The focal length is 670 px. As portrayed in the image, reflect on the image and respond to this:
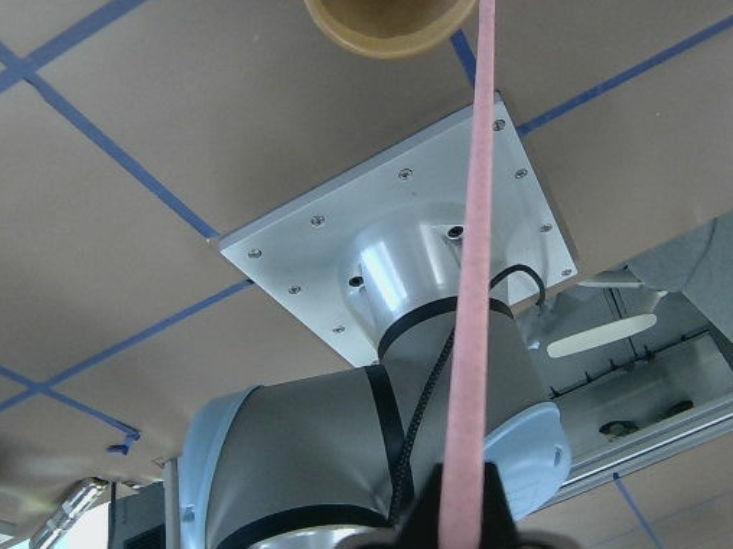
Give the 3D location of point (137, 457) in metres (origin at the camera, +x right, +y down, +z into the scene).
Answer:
(-0.262, 0.211, 0.793)

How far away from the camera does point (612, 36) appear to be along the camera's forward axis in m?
0.474

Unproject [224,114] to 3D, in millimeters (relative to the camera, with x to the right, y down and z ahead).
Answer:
(-96, -109, 461)

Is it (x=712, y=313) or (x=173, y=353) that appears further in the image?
(x=712, y=313)

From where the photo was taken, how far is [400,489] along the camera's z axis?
434 millimetres

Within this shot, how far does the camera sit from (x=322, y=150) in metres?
0.503

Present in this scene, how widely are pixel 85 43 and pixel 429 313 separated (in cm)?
29.4

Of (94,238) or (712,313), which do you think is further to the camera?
(712,313)

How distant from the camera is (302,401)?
1.574ft

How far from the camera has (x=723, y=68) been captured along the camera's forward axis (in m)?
0.519

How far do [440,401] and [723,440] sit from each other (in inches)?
36.74

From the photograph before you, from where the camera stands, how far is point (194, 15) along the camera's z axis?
403mm

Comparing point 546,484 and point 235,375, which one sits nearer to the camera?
point 546,484

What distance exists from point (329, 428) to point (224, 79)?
241mm

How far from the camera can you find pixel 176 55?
1.383 feet

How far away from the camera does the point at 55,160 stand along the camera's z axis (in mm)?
463

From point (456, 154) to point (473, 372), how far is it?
0.389 meters

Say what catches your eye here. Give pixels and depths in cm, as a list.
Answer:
- pink chopstick [472,275]: 17.3 cm
